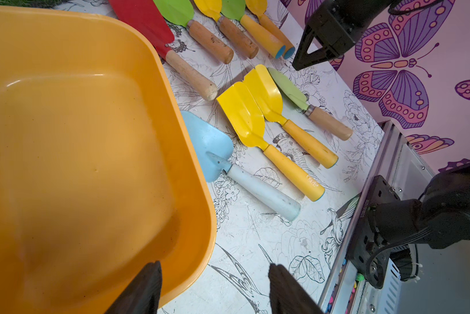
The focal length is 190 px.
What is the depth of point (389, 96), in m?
0.47
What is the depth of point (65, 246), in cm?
16.8
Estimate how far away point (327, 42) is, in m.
0.27
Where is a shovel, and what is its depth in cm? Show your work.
Location: (239, 106)
Opposite edges: (226, 90), (306, 195)
Apparent size = √((306 - 226)² + (195 - 90)²) = 132 px
True size ≈ 18.4 cm
Depth = focal length · true size / apparent size = 190 · 18.4 / 132 = 26.5 cm
